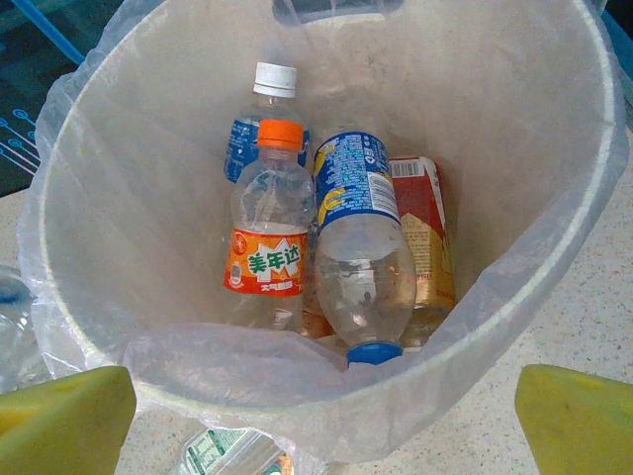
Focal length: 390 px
Taking image rows numbered from the top, is the row of the thin plastic liner at (554, 247) minus the row of the green-labelled bottle at (223, 453) negative or positive?
negative
To shift a digital zoom from framing the green-labelled bottle at (223, 453) to framing the thin plastic liner at (554, 247), which horizontal direction must the view pan in the image, left or right?
right
In Hebrew reading order, which of the green-labelled bottle at (223, 453) or the thin plastic liner at (554, 247) would be read first?
the thin plastic liner
